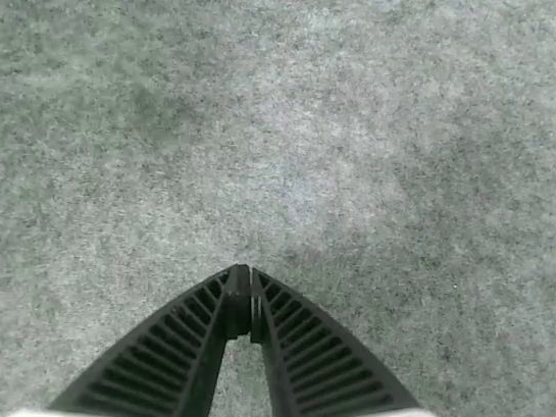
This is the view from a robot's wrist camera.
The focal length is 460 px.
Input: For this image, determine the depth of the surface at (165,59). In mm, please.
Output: 184 mm
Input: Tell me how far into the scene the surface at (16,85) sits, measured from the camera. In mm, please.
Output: 177 mm
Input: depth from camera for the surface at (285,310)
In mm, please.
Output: 109 mm
